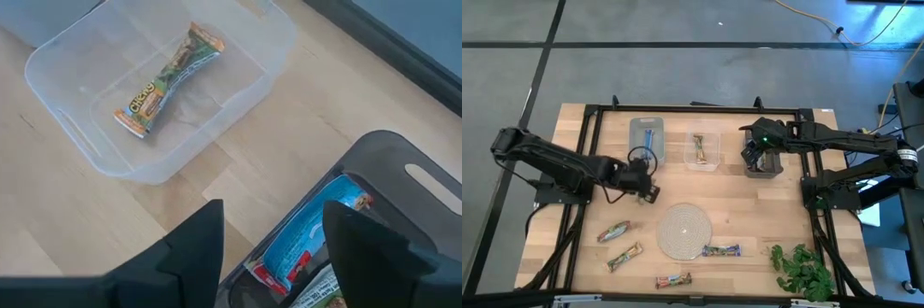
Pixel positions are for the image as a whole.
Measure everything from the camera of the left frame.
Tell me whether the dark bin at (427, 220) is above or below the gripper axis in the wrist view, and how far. Should be 8 cm down.
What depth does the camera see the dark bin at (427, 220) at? It's roughly 27 cm from the lens.
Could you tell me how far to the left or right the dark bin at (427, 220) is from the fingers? From here, 16 cm right.
